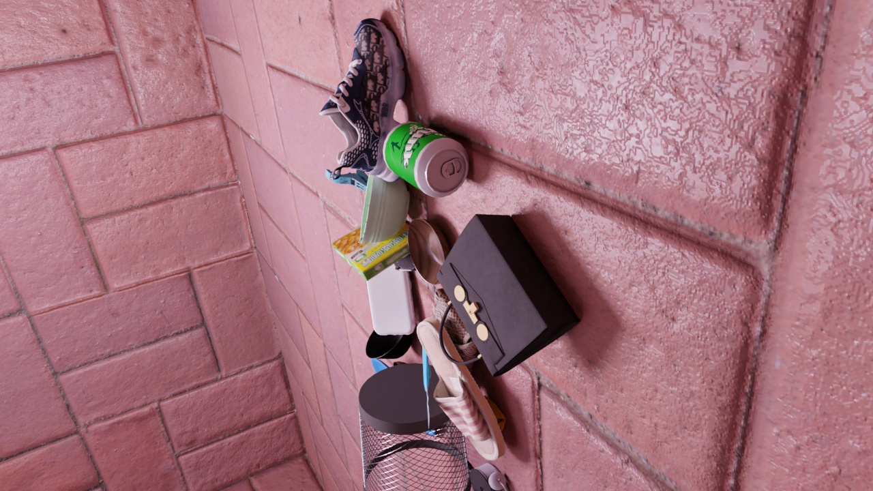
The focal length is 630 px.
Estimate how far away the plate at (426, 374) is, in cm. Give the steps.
Edges: (371, 358), (435, 434)
Actual span across the view ≈ 22.5 cm
Span in the image = √((435 − 371)² + (434 − 358)²) = 99 px
Distance from the camera = focal length × actual span / span in the image = 630 × 22.5 / 99 = 143.2 cm
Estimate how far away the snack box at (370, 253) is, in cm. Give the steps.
Edges: (347, 263), (408, 224)
Actual span across the view ≈ 13.7 cm
Span in the image = √((408 − 347)² + (263 − 224)²) = 72 px
Distance from the camera = focal length × actual span / span in the image = 630 × 13.7 / 72 = 119.9 cm
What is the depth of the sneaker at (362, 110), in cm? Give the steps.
Edges: (369, 18), (357, 169)
Actual span across the view ≈ 24.8 cm
Span in the image = √((369 − 357)² + (169 − 18)²) = 151 px
Distance from the camera = focal length × actual span / span in the image = 630 × 24.8 / 151 = 103.5 cm
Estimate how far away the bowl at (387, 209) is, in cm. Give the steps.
Edges: (375, 175), (365, 243)
Actual span across the view ≈ 12.5 cm
Span in the image = √((375 − 365)² + (243 − 175)²) = 69 px
Distance from the camera = focal length × actual span / span in the image = 630 × 12.5 / 69 = 114.1 cm
